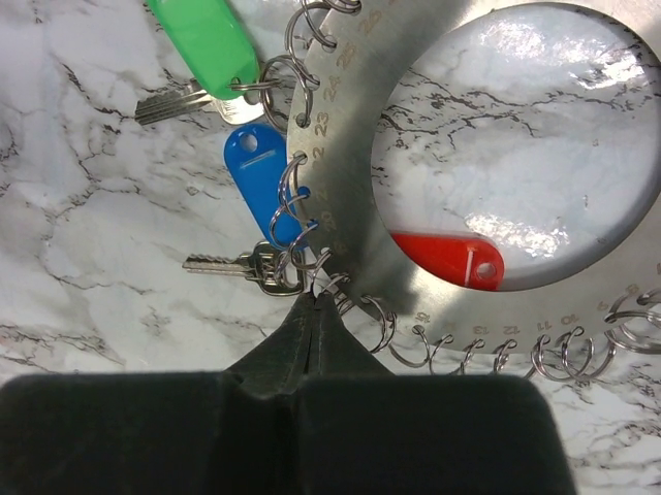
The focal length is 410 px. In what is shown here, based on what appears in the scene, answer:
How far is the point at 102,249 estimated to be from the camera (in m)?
0.178

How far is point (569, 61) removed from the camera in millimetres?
115

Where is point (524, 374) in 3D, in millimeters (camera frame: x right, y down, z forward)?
(77, 50, 162)

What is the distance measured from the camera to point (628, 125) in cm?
11.8

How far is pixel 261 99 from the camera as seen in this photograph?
0.134m

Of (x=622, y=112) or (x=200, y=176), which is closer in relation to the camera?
(x=622, y=112)

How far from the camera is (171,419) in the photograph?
0.103 feet

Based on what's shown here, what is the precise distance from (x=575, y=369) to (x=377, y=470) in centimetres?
16.0

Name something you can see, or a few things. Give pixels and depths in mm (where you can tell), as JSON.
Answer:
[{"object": "green-headed key", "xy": [206, 41], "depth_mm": 127}, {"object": "blue-headed key", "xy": [257, 169], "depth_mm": 141}, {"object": "red-headed key", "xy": [449, 258], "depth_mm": 143}, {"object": "keyring", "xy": [341, 154]}]

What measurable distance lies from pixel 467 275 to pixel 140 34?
0.139 m

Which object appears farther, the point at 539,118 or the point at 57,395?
the point at 539,118

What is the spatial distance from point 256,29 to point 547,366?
6.40 inches

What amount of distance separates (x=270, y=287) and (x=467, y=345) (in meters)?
0.081

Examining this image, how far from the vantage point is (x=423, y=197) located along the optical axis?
140mm

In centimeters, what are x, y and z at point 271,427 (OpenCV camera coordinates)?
(-0.7, 2.1, 4.7)

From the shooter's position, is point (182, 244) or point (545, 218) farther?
point (182, 244)

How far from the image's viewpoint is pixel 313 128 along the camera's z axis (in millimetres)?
130

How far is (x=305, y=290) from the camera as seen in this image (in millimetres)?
163
